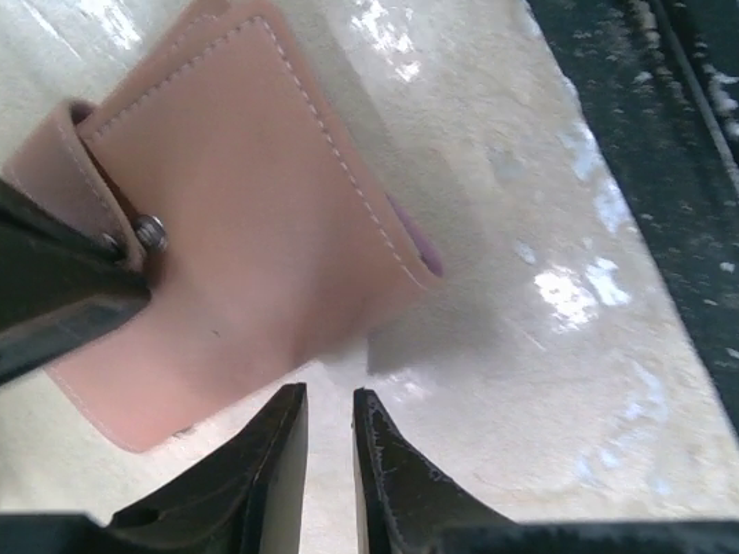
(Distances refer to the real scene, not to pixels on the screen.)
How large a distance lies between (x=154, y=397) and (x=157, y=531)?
0.096 metres

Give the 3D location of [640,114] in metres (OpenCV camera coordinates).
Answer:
(0.062, -0.037, 0.138)

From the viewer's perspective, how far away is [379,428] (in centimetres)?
10.8

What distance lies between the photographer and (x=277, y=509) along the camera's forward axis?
0.287 feet

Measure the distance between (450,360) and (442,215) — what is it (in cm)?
3.9

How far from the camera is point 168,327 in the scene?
141mm

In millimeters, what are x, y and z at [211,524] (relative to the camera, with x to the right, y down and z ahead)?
(-18, 28, 66)

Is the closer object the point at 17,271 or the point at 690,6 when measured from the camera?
the point at 17,271

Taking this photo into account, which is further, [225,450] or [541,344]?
[541,344]

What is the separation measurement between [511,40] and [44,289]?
3.86 inches

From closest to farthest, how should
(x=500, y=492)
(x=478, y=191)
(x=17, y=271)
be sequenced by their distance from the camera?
(x=17, y=271) < (x=478, y=191) < (x=500, y=492)

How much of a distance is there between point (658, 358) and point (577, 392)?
0.021m

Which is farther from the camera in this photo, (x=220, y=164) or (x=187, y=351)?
(x=187, y=351)

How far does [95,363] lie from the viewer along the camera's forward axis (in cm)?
14.9

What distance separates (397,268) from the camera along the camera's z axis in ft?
0.399

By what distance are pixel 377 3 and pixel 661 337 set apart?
3.89 inches

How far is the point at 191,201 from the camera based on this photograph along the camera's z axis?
125mm

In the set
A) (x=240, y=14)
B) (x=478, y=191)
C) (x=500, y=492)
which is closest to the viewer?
(x=240, y=14)

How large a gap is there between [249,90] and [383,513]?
3.18 inches

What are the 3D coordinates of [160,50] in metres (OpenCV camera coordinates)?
(-0.041, -0.044, 0.115)

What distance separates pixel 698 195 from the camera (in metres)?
0.143

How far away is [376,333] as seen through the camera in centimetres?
15.2

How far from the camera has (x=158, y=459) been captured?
0.183 m
